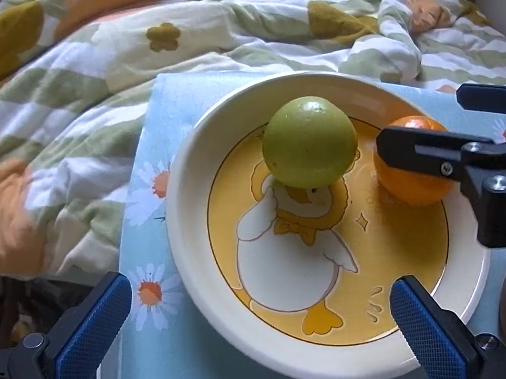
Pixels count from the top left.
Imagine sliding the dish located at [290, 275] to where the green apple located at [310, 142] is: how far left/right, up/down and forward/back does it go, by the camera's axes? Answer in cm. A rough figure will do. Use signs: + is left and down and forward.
[-1, -7, -1]
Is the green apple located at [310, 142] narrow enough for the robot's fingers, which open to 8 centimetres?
yes
